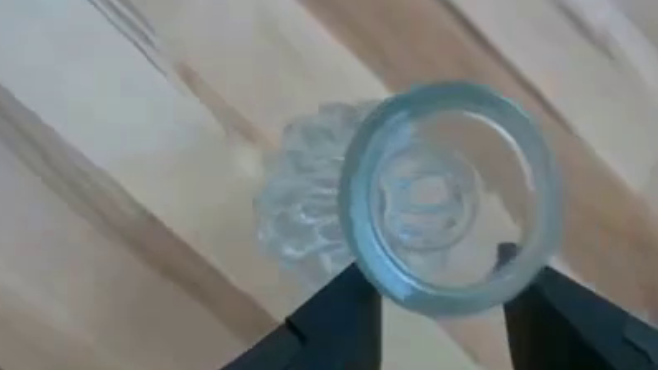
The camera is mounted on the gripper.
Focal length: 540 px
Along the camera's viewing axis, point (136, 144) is 183 millimeters out.
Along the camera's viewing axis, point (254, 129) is 189 millimeters out.
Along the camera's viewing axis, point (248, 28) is 191 millimeters out.
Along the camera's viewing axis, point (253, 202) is 188 millimeters out.
